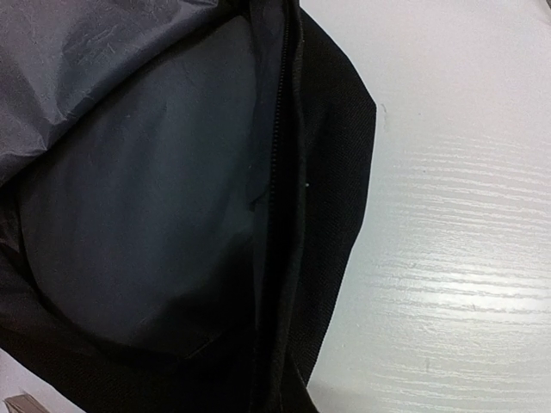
Tell me the distance from the camera to the spot at (336, 299). 124 millimeters
How far would I have to move to get from the spot at (351, 338) to the spot at (336, 299) in a straight line? 19 millimeters
Say how far the spot at (122, 153) is from the spot at (87, 200). 40 millimeters
Hey, which is nearer the camera, the spot at (122, 153) or the spot at (351, 338)? the spot at (351, 338)
